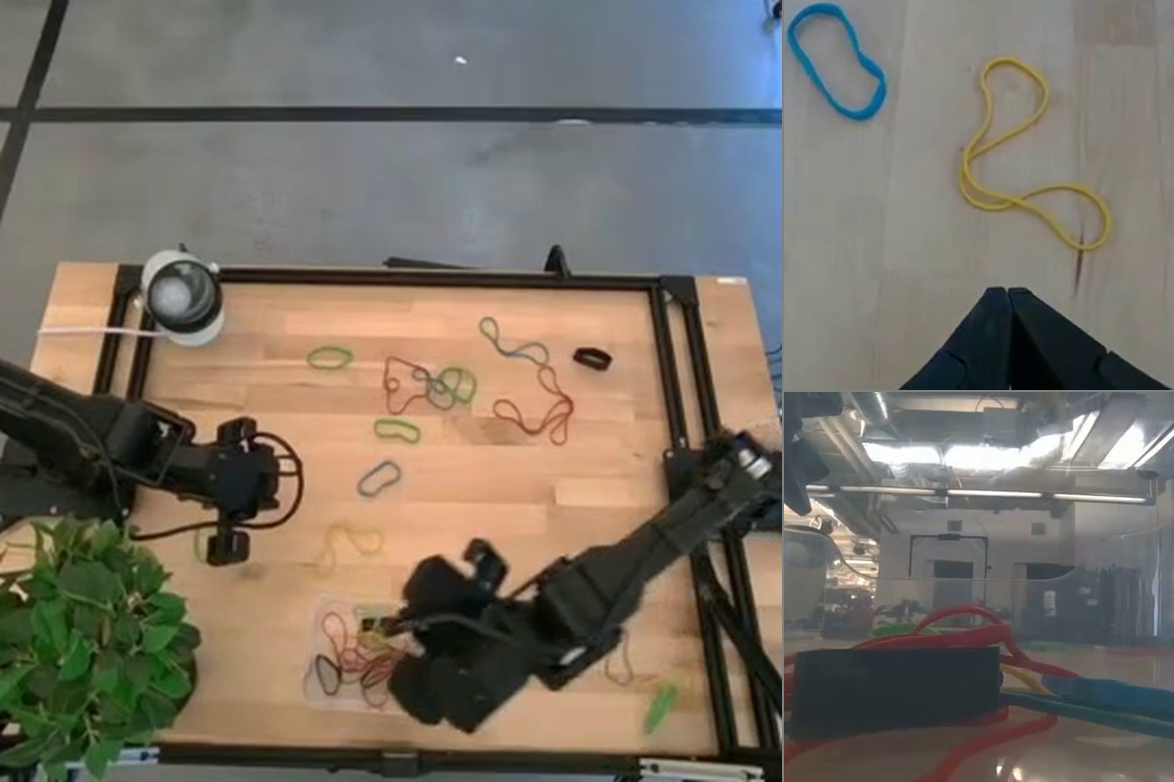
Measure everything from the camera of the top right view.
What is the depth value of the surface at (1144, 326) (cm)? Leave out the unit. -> 23
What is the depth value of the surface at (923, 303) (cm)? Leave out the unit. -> 23
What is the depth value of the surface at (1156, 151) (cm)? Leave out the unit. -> 26
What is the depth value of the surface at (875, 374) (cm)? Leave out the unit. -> 21
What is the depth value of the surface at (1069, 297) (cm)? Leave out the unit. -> 23
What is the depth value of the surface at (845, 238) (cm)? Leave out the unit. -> 23
